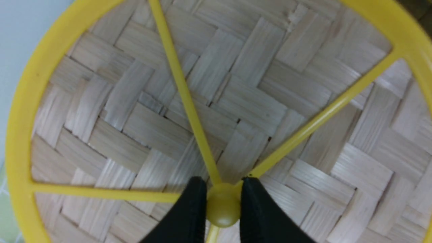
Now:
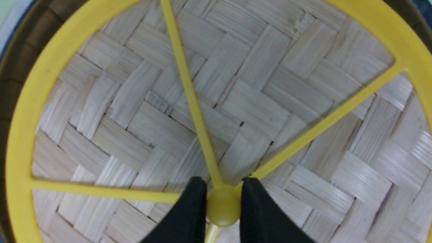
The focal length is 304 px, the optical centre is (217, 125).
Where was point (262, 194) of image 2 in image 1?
on the gripper
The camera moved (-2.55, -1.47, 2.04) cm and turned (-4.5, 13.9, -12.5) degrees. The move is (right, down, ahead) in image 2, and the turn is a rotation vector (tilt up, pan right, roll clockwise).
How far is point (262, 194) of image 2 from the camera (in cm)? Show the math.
Same point in image 1: it moves with the camera, so can't triangulate
Depth ≈ 10.0 cm
